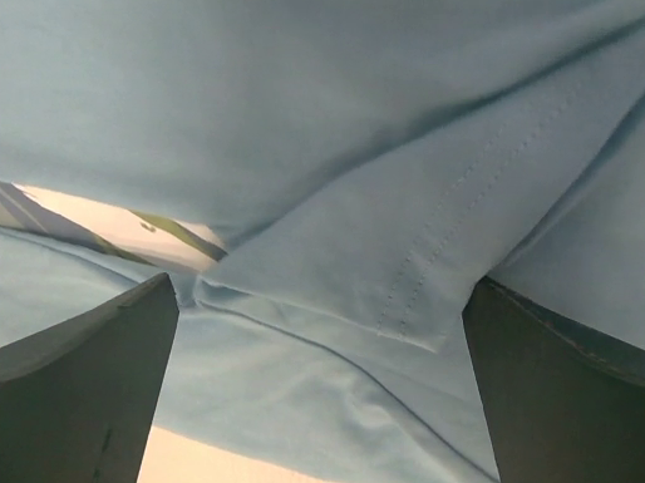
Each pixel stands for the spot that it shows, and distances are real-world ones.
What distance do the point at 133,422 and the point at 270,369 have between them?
0.092 metres

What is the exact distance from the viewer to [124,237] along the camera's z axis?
197 mm

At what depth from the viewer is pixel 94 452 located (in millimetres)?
97

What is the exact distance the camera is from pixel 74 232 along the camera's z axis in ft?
0.674

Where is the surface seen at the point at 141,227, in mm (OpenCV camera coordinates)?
(-71, -6, 191)

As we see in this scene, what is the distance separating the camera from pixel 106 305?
0.116 metres

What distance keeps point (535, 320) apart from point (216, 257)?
4.70 inches

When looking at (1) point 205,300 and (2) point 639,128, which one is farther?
(1) point 205,300

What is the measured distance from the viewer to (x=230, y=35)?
5.58 inches

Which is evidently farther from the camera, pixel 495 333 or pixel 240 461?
pixel 240 461

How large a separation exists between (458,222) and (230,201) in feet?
0.255

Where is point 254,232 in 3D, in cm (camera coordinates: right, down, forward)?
(-2.4, -0.3, 17.5)

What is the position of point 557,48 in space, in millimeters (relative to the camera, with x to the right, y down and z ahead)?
(57, -47, 117)

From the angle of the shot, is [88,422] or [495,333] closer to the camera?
[88,422]

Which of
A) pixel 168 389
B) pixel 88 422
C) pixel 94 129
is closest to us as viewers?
pixel 88 422

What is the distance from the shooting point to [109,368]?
0.338ft

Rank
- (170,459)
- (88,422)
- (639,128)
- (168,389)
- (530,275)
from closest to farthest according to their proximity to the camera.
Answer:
(88,422), (639,128), (530,275), (168,389), (170,459)

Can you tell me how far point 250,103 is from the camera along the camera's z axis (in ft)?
0.493

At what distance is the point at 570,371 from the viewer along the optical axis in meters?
0.085

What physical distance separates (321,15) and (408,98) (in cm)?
3.3

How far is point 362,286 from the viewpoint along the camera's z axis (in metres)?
0.162

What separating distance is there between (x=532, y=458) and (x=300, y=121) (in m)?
0.106

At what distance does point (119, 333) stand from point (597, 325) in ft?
0.442
